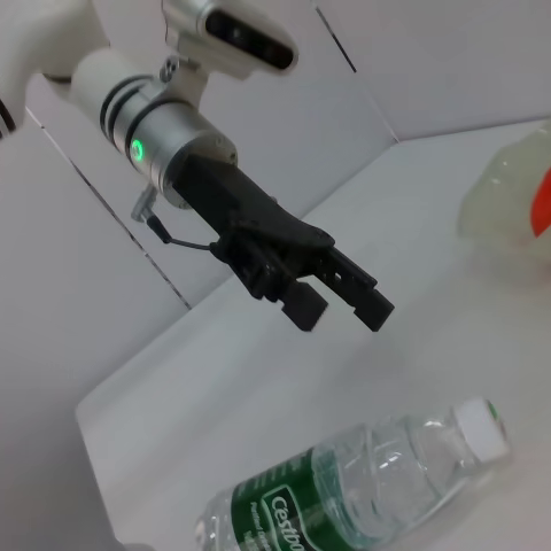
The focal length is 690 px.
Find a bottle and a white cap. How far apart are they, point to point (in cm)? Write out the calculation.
Bottle: pixel (371, 482), depth ≈ 35.8 cm
White cap: pixel (480, 425), depth ≈ 35.2 cm
Offset across the image ≈ 6.3 cm
Depth offset = 35.8 − 35.2 = 0.6 cm
Distance = √(offset across the image² + depth offset²) = √(6.3² + 0.6²) = 6.3 cm
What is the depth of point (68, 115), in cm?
88.2
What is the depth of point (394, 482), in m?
0.359
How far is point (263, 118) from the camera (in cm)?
98.2
